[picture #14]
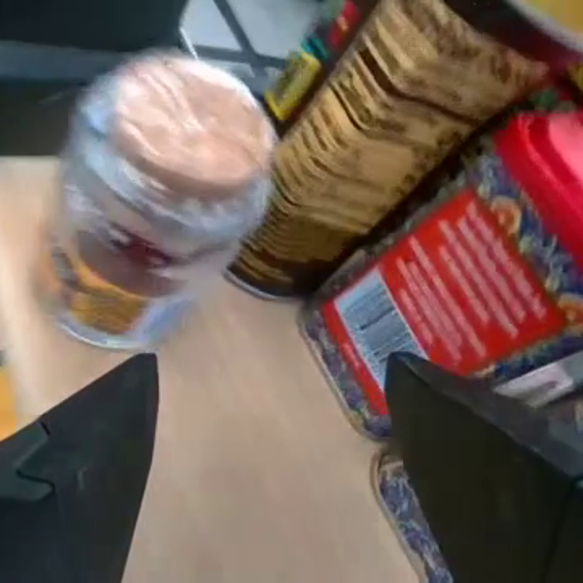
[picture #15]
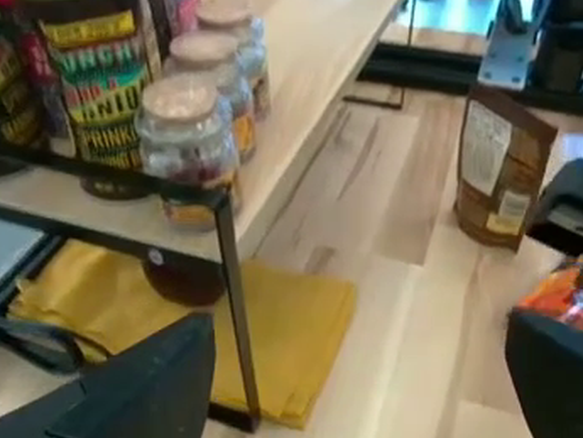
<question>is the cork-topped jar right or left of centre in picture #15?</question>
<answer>left</answer>
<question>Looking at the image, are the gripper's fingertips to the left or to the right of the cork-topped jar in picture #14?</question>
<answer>right</answer>
